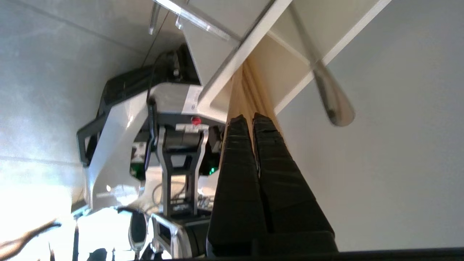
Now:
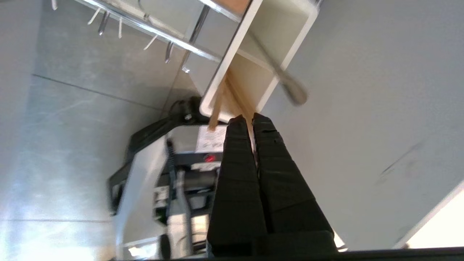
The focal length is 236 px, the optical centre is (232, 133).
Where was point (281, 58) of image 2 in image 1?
[324, 51]
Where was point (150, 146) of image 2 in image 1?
[129, 102]
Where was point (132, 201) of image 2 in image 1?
[106, 155]
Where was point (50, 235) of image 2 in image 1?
[16, 172]
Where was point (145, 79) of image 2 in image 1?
[127, 13]
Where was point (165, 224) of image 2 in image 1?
[142, 180]
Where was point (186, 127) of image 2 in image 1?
[172, 84]
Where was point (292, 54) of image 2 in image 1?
[344, 45]
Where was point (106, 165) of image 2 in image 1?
[77, 108]
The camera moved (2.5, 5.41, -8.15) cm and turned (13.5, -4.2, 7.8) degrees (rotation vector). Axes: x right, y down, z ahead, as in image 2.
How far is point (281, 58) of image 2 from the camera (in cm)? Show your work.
Match in image 1: (324, 51)
Lens distortion: small
With the camera's turn undone = (324, 51) rotated by (-13.5, 4.2, -7.8) degrees = (330, 96)
Parallax in x = 330 - 281 = 49 px
Pixels from centre = 330 - 232 = 98 px
Depth = (focal length * move right - pixels from centre * move ahead) / parallax = (236 * 2.5 - 98 * (-8.15)) / 49 = (590 - (-798.7)) / 49 = 1388.7 / 49 = 28.3 cm
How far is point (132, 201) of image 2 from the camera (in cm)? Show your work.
Match in image 1: (106, 155)
Lens distortion: small
With the camera's turn undone = (106, 155) rotated by (-13.5, 4.2, -7.8) degrees = (129, 228)
Parallax in y = 228 - 201 = 27 px
Pixels from centre = 228 - 133 = 95 px
Depth = (focal length * move down - pixels from centre * move ahead) / parallax = (236 * 5.41 - 95 * (-8.15)) / 27 = (1276.76 - (-774.25)) / 27 = 2051.01 / 27 = 76.0 cm
